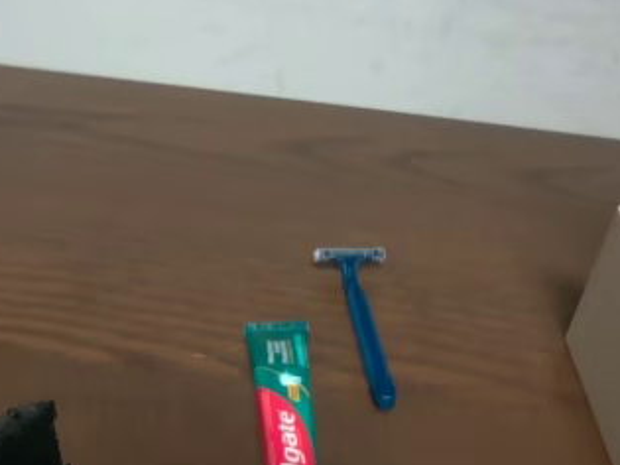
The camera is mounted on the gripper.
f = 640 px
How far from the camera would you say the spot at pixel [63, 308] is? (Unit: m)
0.356
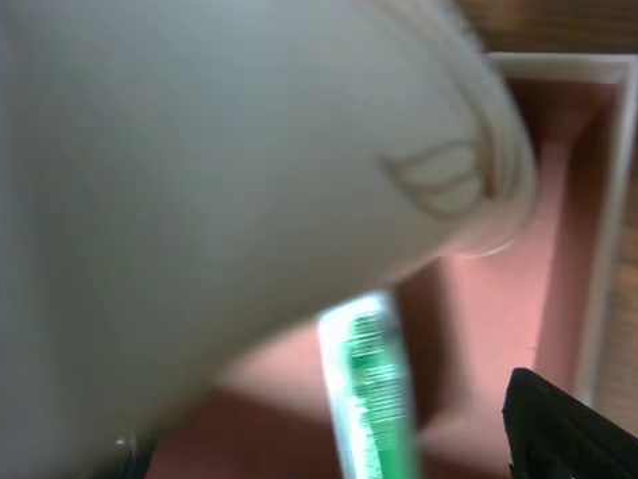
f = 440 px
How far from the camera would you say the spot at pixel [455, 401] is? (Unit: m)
0.201
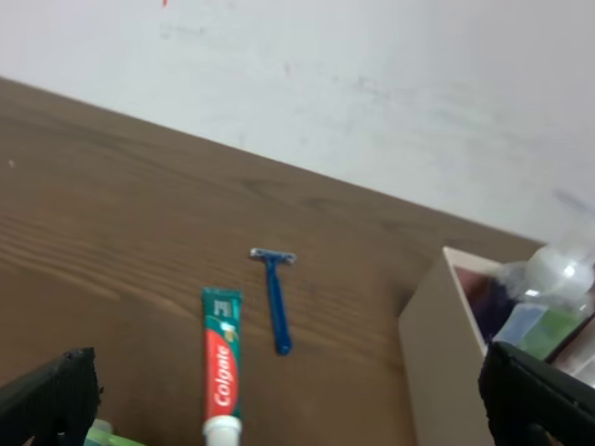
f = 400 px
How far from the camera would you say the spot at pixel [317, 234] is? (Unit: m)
0.474
